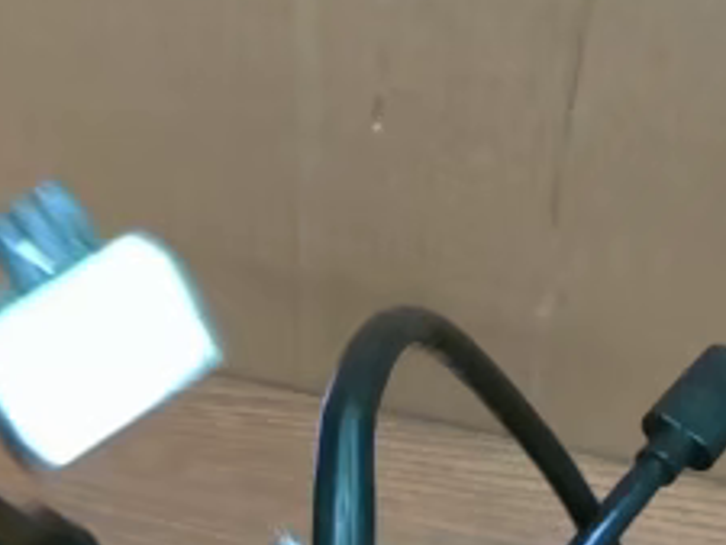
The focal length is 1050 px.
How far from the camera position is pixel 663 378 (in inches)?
24.17

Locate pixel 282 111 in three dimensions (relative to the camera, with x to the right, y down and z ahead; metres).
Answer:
(-0.043, -0.088, 0.565)

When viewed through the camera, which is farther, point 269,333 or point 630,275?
point 269,333

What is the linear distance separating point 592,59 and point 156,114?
0.246 m

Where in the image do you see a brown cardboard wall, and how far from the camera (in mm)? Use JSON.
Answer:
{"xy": [695, 1], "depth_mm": 461}

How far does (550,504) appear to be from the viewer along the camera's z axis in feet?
2.109

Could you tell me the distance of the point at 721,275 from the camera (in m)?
0.554

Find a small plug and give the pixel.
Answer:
[705, 411]

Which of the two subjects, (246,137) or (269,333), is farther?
(269,333)

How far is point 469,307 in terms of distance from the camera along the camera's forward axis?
621 millimetres

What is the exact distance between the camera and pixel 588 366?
623 mm

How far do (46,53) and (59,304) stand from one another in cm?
43.8

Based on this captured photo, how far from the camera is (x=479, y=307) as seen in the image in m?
0.618

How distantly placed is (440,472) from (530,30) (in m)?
0.294

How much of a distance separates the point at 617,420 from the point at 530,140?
8.13 inches

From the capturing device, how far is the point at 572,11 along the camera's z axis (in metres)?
0.481

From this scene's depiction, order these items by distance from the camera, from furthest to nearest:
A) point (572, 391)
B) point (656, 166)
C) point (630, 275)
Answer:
1. point (572, 391)
2. point (630, 275)
3. point (656, 166)

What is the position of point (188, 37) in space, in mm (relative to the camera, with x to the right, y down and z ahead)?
(-92, -125, 549)

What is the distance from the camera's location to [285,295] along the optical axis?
65.6 cm
